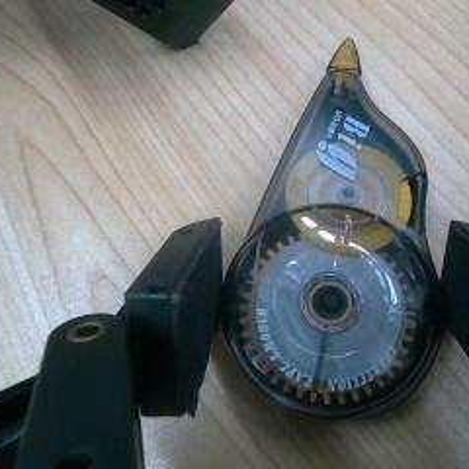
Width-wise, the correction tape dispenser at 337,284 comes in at 4.0 centimeters.
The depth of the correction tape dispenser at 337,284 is 8.2 centimeters.
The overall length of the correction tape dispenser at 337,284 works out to 6.2 centimeters.
